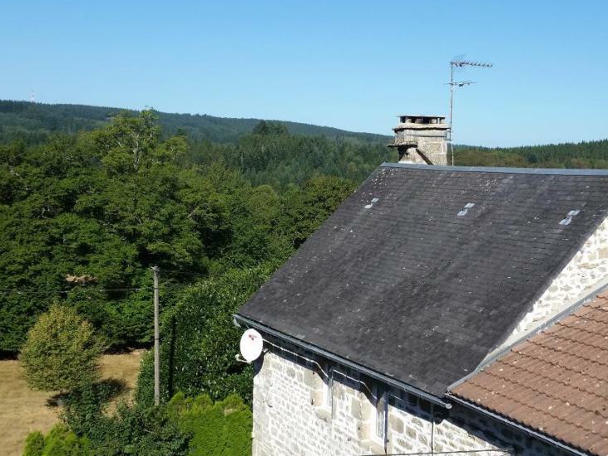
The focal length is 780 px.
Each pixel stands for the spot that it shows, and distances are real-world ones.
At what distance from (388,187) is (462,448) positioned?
286 inches

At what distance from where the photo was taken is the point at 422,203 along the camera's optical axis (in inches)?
571

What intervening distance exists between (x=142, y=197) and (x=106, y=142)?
24.5 ft

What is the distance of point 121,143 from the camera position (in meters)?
42.4

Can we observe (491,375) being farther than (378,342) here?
No

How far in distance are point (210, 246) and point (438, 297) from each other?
32.4m

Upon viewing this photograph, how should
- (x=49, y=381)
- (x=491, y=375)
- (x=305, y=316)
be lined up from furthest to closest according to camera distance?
1. (x=49, y=381)
2. (x=305, y=316)
3. (x=491, y=375)

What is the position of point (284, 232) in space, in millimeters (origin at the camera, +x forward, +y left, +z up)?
(54679, 1374, -325)

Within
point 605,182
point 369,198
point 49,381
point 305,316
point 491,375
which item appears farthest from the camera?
point 49,381

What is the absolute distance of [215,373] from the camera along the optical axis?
2221 centimetres

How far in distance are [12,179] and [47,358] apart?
12.9 m

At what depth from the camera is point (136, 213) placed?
3650 centimetres

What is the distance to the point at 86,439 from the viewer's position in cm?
1541

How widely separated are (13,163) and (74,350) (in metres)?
13.9

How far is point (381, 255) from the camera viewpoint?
1390 centimetres

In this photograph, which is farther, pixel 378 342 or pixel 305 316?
pixel 305 316

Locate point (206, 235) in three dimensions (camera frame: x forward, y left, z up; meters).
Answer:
(43.16, 5.33, -0.44)

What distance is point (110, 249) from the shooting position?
35798 millimetres

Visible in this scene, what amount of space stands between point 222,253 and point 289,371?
29.5 meters

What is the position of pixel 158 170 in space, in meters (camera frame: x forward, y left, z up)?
(38.07, 7.01, 2.79)

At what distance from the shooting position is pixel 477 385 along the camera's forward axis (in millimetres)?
9443

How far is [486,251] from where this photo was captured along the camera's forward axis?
38.8ft

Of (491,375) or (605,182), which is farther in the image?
(605,182)
